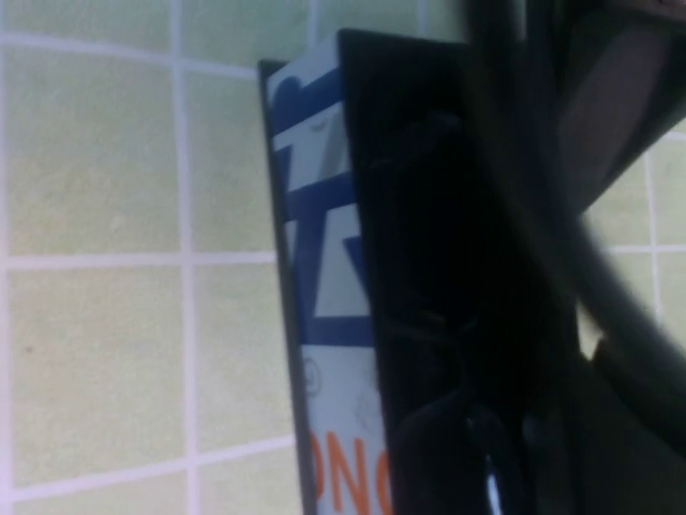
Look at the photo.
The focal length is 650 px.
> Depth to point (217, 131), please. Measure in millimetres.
That's 163 millimetres.
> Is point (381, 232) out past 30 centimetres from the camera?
no
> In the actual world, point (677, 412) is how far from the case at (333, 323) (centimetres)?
approx 8 centimetres
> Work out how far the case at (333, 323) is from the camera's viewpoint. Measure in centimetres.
15 centimetres from the camera.
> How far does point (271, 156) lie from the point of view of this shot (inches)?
Its depth is about 7 inches.
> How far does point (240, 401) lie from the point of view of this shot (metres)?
Estimated at 0.16 metres.
